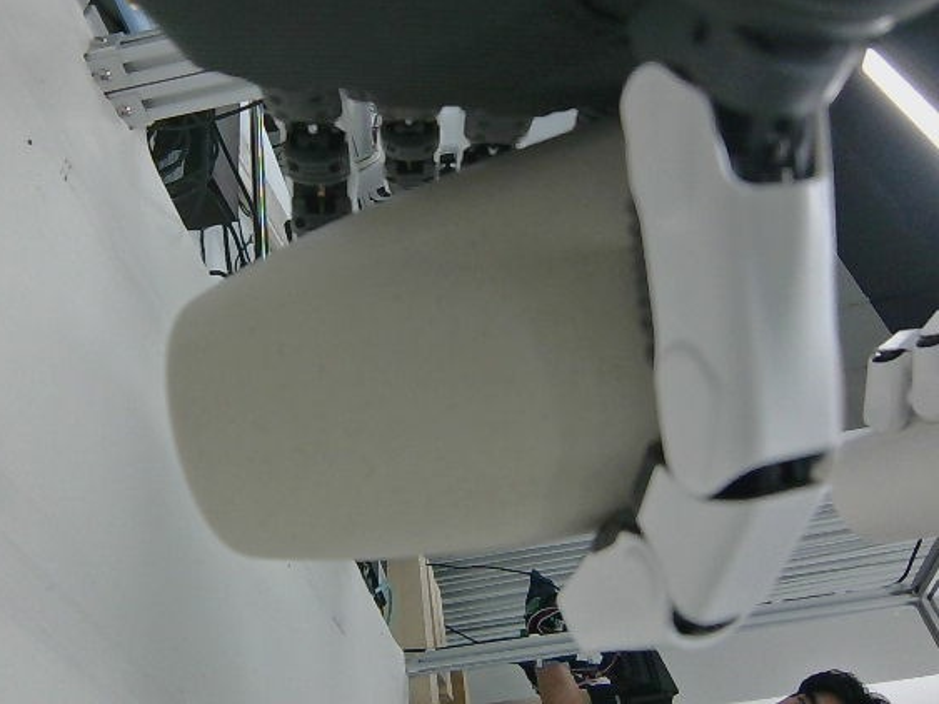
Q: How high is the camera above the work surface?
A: 26.6 cm
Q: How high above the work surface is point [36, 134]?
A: 0.0 cm
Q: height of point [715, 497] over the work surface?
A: 28.6 cm
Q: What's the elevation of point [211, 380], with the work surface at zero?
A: 22.1 cm
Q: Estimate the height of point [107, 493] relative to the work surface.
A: 0.0 cm
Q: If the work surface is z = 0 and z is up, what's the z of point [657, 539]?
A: 28.0 cm
